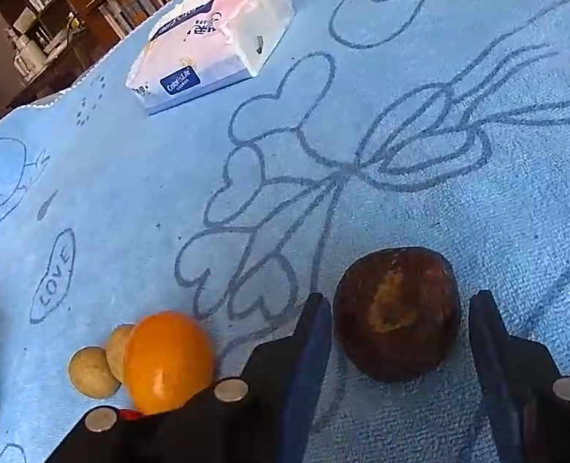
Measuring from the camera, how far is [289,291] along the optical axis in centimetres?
17.8

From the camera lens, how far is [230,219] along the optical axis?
0.738 feet

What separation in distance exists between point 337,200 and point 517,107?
85 mm

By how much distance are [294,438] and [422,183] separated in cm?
11.6

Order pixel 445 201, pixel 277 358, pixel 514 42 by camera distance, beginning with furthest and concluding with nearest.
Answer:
pixel 514 42 > pixel 445 201 > pixel 277 358

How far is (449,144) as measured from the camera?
17.0 centimetres

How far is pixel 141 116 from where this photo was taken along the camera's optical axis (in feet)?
1.252

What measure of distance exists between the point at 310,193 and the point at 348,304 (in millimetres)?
88

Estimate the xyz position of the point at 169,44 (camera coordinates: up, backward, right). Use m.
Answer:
(0.136, -0.312, -0.094)

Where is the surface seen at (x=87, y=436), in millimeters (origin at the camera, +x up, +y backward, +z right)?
(-38, -73, -39)

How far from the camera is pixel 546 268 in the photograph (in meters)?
0.120

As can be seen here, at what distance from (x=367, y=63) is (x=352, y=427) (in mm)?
186

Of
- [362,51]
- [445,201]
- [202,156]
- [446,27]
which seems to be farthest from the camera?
[202,156]

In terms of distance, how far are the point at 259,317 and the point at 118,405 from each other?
9.4 cm

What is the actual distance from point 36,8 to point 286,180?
8.742 feet

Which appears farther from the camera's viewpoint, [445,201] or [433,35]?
[433,35]

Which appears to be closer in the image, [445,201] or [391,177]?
[445,201]

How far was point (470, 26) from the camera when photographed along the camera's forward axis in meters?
0.203

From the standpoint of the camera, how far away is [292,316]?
0.169 m

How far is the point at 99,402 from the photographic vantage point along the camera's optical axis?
211mm

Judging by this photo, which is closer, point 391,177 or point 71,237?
point 391,177

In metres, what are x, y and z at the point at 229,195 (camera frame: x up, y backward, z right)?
(0.019, -0.237, -0.030)

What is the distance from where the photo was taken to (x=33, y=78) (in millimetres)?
2305
